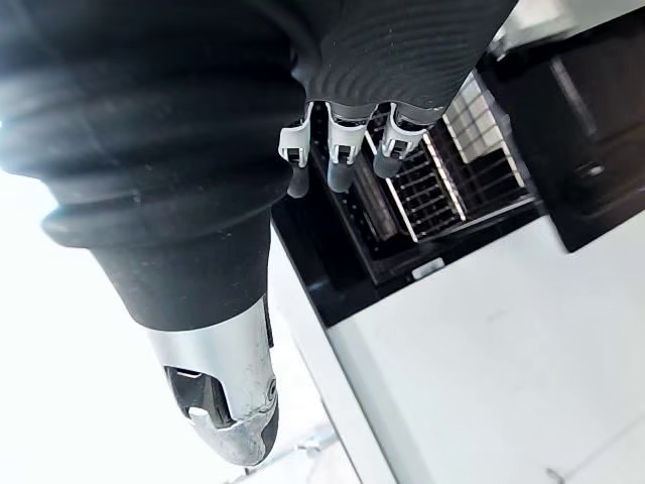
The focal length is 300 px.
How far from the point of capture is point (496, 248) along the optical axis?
0.562 metres

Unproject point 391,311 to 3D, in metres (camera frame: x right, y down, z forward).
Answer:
(0.129, 0.097, 0.518)

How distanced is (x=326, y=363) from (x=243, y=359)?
1.324ft

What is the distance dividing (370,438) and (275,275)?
273 millimetres

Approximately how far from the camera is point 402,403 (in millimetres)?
492

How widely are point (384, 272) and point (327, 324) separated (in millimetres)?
136

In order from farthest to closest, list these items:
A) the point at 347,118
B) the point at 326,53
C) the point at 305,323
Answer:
the point at 305,323
the point at 347,118
the point at 326,53

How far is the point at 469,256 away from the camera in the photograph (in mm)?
555

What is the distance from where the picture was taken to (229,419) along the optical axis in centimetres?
7.8

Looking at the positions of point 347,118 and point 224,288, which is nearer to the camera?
point 224,288

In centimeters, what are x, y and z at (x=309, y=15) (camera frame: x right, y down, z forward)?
(-0.1, -4.3, 5.6)

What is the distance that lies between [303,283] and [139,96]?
45.7 centimetres

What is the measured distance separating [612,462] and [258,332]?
77.5 cm

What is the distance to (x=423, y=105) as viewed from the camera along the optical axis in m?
0.111

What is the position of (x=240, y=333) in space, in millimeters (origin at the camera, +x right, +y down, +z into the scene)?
(-17, 18, 70)

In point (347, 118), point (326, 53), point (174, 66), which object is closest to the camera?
point (174, 66)

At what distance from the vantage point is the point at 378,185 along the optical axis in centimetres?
57.1

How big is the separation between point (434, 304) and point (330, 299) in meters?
0.184

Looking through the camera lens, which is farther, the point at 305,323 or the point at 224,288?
the point at 305,323

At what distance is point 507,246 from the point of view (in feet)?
1.854

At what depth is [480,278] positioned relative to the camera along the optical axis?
0.548m

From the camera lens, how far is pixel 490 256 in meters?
0.558

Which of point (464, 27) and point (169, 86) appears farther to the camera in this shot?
point (464, 27)
